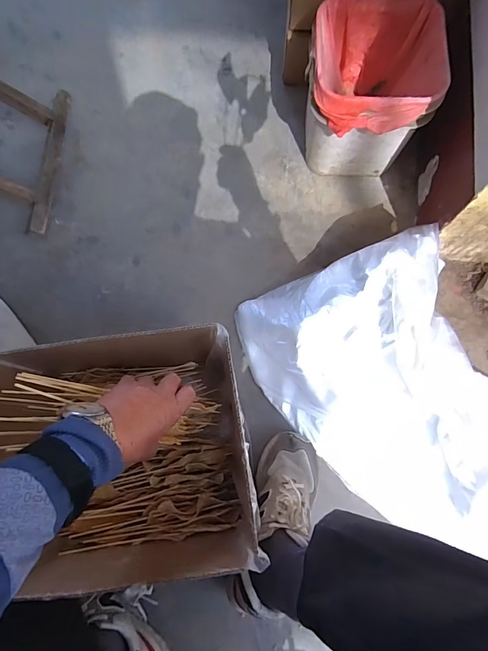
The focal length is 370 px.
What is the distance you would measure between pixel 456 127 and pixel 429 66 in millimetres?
112

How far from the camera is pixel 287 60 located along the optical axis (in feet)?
2.492

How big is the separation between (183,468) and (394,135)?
65.6cm

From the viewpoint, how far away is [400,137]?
2.153 ft

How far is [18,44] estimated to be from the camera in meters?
0.840

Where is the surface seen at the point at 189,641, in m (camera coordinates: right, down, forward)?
(-0.086, 0.498, 0.563)

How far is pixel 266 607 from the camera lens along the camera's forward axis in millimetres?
479

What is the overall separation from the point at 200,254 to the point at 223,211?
0.105 metres

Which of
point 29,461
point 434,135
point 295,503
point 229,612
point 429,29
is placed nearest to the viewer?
point 29,461

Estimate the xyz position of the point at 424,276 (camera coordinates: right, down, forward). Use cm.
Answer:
(28.6, -7.7, 59.0)

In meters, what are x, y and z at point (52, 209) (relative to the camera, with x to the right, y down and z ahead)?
(-0.383, -0.232, 0.738)

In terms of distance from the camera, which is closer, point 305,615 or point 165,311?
point 305,615

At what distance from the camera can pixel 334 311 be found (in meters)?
0.613

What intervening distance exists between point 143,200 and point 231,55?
402mm

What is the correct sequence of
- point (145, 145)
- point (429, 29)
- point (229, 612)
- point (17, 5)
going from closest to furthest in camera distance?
1. point (229, 612)
2. point (429, 29)
3. point (145, 145)
4. point (17, 5)

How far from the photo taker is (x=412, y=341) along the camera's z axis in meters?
0.582

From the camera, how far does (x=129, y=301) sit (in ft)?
2.337

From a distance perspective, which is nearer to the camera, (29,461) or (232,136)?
(29,461)

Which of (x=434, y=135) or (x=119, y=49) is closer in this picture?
(x=434, y=135)

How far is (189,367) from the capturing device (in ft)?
1.932

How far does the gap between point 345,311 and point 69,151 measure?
65.4 centimetres

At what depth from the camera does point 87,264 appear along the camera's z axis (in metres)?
0.719

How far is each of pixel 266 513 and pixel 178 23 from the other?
3.431 ft
